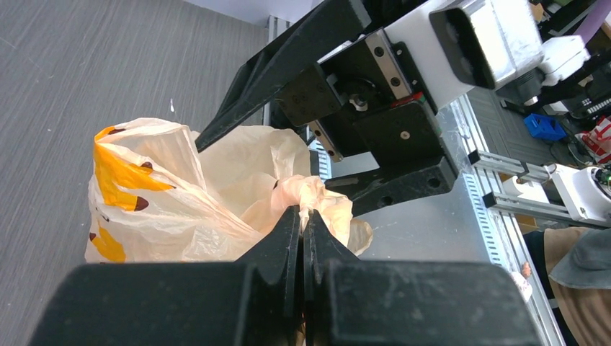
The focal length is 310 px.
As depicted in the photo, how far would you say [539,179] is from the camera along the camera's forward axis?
0.793m

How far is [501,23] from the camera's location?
127 mm

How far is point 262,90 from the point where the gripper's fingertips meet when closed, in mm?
72

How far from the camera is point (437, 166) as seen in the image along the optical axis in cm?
18.2

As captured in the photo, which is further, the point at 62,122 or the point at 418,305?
the point at 62,122

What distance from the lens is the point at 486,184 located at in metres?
0.723

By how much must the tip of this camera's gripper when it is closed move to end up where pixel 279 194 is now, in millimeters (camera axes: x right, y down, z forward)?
(-10, -8, 6)

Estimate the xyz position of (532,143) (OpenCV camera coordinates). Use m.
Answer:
(1.944, -0.264, 2.645)

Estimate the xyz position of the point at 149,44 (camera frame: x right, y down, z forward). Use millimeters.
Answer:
(-280, -232, 554)

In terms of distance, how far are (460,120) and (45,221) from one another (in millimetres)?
869

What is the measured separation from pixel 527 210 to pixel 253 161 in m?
0.755

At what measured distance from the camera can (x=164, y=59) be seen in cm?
55.0

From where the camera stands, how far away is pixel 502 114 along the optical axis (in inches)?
105.48

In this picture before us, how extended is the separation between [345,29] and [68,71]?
0.500m

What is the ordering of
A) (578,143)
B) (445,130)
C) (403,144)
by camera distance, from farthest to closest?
(578,143) > (445,130) > (403,144)

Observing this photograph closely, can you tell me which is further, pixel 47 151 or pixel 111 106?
pixel 111 106

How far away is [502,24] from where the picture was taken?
12.8 cm

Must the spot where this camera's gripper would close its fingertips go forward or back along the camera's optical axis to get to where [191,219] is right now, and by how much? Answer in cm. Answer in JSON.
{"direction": "forward", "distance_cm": 2.0}

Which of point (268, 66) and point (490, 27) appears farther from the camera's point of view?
point (268, 66)

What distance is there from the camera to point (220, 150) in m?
0.197

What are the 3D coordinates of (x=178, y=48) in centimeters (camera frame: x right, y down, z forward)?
(-23.6, -23.2, 57.4)

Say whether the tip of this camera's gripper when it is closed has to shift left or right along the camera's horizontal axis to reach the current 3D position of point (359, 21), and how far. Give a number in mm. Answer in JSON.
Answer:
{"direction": "right", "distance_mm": 29}

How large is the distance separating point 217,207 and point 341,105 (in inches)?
3.92

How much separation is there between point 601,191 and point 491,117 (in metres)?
2.094

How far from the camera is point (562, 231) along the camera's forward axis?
901 mm

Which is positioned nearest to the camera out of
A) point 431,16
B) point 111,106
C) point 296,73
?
point 431,16

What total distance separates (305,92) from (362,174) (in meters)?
0.070
